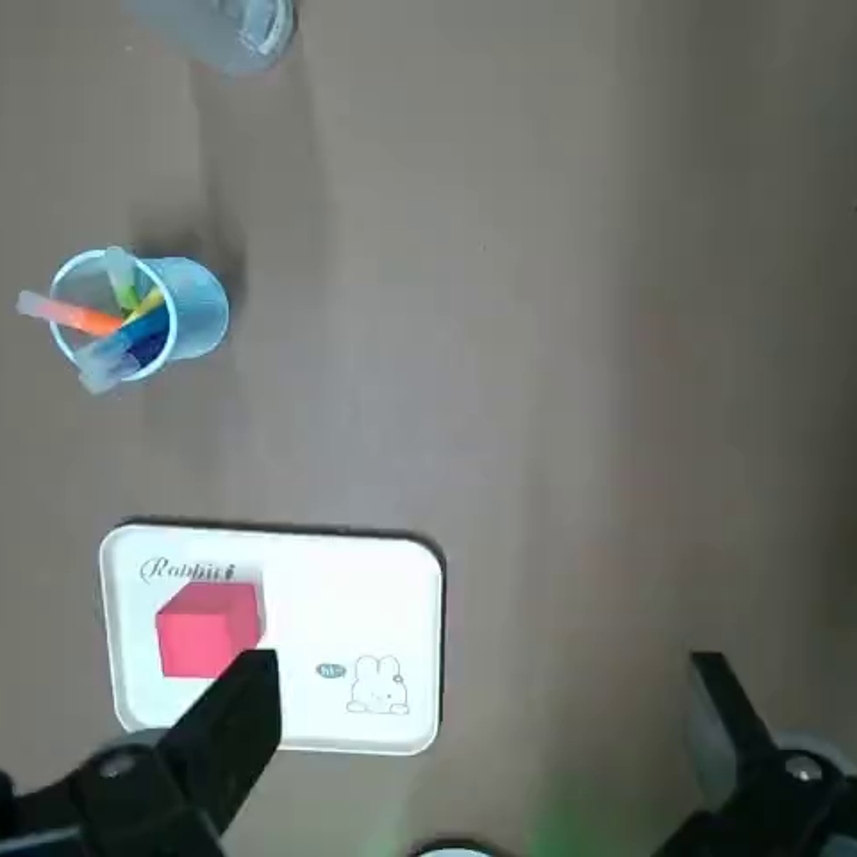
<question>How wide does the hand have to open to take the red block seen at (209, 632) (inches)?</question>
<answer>roughly 3.3 inches</answer>
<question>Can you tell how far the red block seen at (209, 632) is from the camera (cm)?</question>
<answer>Roughly 57.3 centimetres from the viewpoint.</answer>
